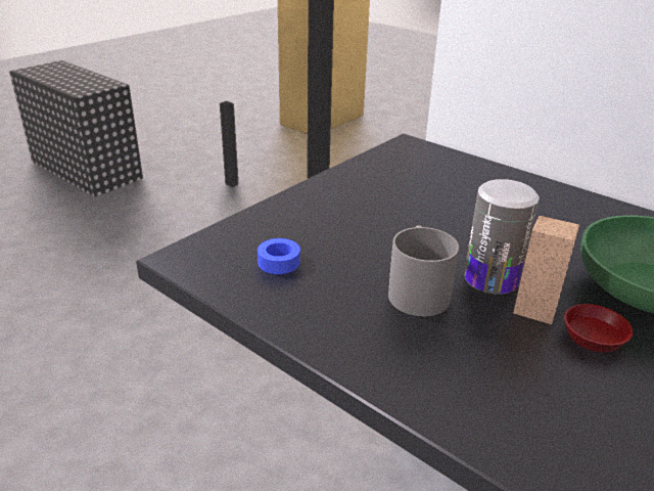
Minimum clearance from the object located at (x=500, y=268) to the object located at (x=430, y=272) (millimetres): 30 millimetres
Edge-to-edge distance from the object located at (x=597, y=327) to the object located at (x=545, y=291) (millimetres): 10 millimetres
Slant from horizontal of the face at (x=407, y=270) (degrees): 90°
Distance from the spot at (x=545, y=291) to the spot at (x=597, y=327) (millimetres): 72 millimetres
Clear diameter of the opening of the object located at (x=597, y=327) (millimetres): 64 millimetres
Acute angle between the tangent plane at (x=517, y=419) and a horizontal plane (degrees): 0°
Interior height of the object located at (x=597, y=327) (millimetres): 13 millimetres
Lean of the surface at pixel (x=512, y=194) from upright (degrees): 90°
